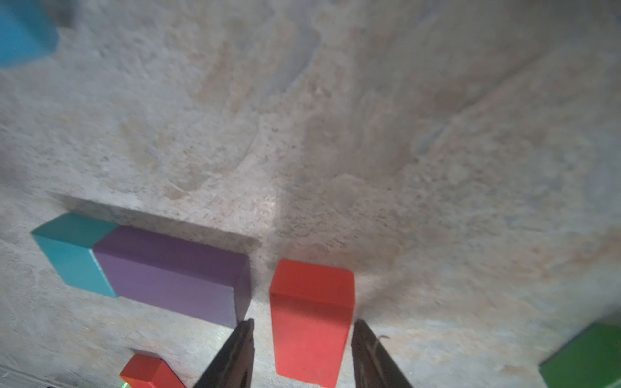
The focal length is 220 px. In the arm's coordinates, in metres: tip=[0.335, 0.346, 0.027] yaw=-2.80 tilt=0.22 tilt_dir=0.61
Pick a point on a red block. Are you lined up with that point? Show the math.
Red block: pixel (311, 291)
Where the gripper would land: (303, 327)
Gap right in the picture ≈ 0.003 m
Gap up in the picture ≈ 0.027 m
Picture right, in the arm's axes = (cos(yaw), sin(yaw)) = (cos(-2.80), sin(-2.80)) = (-0.942, -0.335)
Picture up, in the arm's axes = (-sin(yaw), cos(yaw)) = (0.335, -0.942)
Move = gap right × picture right + gap up × picture up = 0.003 × (-0.942, -0.335) + 0.027 × (0.335, -0.942) = (0.006, -0.026) m
Target = tip + move = (0.335, 0.346) + (0.006, -0.026) = (0.341, 0.320) m
Length of the move = √(0.006² + (-0.026)²) = 0.027 m
Lined up (within 0.02 m)? 0.027 ≥ 0.02, so no
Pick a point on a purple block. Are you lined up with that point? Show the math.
Purple block: pixel (179, 275)
Where the gripper would land: (303, 327)
Gap right in the picture ≈ -0.046 m
Gap up in the picture ≈ 0.028 m
Picture right, in the arm's axes = (cos(yaw), sin(yaw)) = (cos(-2.80), sin(-2.80)) = (-0.942, -0.335)
Picture up, in the arm's axes = (-sin(yaw), cos(yaw)) = (0.335, -0.942)
Move = gap right × picture right + gap up × picture up = -0.046 × (-0.942, -0.335) + 0.028 × (0.335, -0.942) = (0.053, -0.011) m
Target = tip + move = (0.335, 0.346) + (0.053, -0.011) = (0.388, 0.335) m
Length of the move = √(0.053² + (-0.011)²) = 0.054 m
Lined up (within 0.02 m)? 0.054 ≥ 0.02, so no
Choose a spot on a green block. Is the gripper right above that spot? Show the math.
Green block: pixel (65, 237)
Where the gripper would land: (303, 327)
Gap right in the picture ≈ -0.099 m
Gap up in the picture ≈ 0.035 m
Picture right, in the arm's axes = (cos(yaw), sin(yaw)) = (cos(-2.80), sin(-2.80)) = (-0.942, -0.335)
Picture up, in the arm's axes = (-sin(yaw), cos(yaw)) = (0.335, -0.942)
Move = gap right × picture right + gap up × picture up = -0.099 × (-0.942, -0.335) + 0.035 × (0.335, -0.942) = (0.105, 0.000) m
Target = tip + move = (0.335, 0.346) + (0.105, 0.000) = (0.440, 0.346) m
Length of the move = √(0.105² + 0.000²) = 0.105 m
Lined up (within 0.02 m)? 0.105 ≥ 0.02, so no
